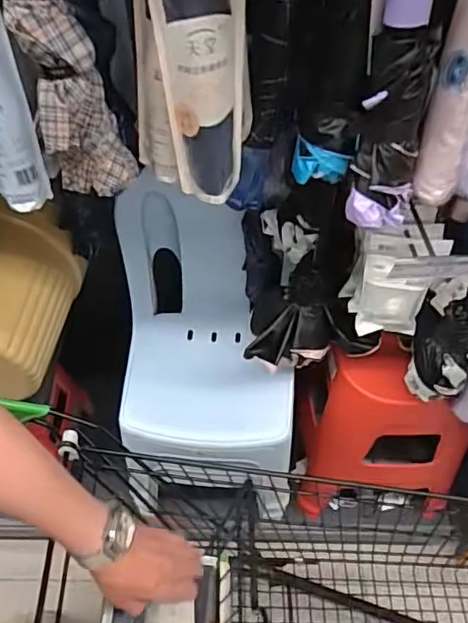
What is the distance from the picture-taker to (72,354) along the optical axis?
1.571 meters

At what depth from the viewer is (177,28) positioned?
51.3 cm

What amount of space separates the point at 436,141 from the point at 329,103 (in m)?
0.118

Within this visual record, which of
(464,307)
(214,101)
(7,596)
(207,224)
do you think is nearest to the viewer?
(214,101)

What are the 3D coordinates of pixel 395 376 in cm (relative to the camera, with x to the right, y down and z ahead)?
(28.0, 11.5, 99.0)

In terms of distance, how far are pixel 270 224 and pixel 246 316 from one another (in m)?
0.247

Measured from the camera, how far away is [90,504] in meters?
0.528

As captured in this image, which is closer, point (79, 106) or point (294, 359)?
point (79, 106)

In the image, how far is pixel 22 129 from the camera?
0.604 meters

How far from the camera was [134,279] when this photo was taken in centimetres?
109.3

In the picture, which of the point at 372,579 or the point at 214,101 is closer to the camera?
the point at 214,101

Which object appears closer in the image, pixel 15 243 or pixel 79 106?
pixel 79 106

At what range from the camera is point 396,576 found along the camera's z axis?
0.953 m

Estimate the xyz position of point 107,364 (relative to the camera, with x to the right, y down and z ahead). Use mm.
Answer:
(-362, 154, 1579)

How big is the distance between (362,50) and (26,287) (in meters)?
0.571

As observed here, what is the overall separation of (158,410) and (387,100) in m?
0.654

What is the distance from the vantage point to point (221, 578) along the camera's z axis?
2.312 ft

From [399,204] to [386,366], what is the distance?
440mm

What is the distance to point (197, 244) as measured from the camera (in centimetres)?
103.3

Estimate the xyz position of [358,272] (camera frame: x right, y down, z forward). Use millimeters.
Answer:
(191, -58, 890)

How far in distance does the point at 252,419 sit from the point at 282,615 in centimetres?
34.7

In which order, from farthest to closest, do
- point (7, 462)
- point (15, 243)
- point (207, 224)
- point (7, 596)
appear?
point (7, 596)
point (207, 224)
point (15, 243)
point (7, 462)

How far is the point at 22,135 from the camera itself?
0.607m
